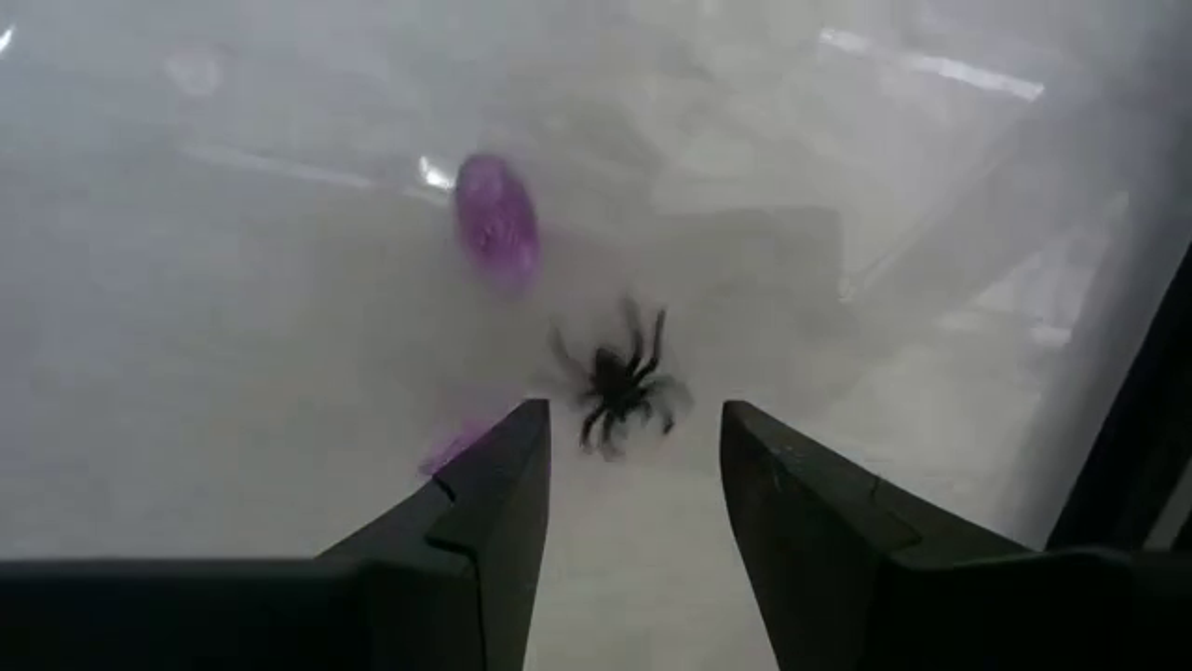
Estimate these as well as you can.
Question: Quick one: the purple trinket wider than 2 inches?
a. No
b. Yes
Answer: a. No

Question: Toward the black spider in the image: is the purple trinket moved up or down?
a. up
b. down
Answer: b. down

